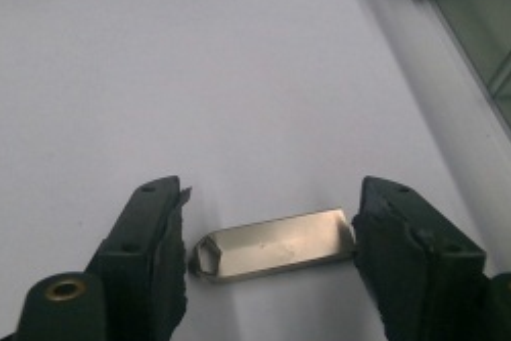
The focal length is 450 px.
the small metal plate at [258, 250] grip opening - 1.2 centimeters
